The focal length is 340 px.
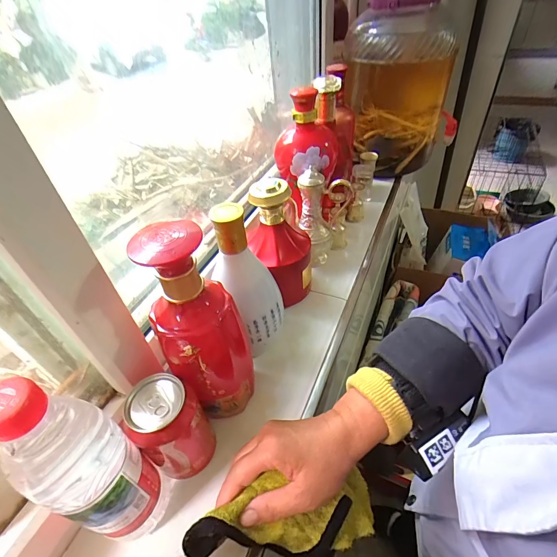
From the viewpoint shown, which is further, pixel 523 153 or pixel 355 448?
pixel 523 153

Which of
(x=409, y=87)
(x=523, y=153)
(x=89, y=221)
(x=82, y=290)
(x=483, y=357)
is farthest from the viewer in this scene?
(x=523, y=153)

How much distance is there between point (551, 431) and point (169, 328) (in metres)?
0.28

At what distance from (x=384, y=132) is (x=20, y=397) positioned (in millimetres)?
769

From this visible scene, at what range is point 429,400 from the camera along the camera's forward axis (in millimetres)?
301

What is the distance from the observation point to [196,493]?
34.9 cm

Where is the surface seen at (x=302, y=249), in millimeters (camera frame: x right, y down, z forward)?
(33, -40, 464)

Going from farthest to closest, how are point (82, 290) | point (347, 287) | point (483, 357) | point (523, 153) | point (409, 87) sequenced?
point (523, 153) > point (409, 87) > point (347, 287) > point (483, 357) > point (82, 290)

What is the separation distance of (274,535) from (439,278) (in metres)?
0.90

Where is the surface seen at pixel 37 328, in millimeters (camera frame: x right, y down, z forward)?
(-210, 43, 293)

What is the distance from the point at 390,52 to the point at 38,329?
70.2cm

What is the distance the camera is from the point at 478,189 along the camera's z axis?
2.11 meters

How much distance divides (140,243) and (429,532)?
0.41 meters

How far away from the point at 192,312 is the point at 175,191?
73.6cm

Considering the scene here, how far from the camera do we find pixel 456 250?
44.10 inches

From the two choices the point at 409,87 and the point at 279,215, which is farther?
the point at 409,87

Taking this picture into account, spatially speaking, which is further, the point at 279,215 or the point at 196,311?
the point at 279,215

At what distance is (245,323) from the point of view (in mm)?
393

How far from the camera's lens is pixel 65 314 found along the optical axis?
25.3 centimetres

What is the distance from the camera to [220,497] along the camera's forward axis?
0.29 metres

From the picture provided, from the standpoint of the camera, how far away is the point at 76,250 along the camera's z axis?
0.24 m

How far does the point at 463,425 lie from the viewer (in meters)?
0.32

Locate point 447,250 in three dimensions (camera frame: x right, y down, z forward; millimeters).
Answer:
(568, -94, 1128)
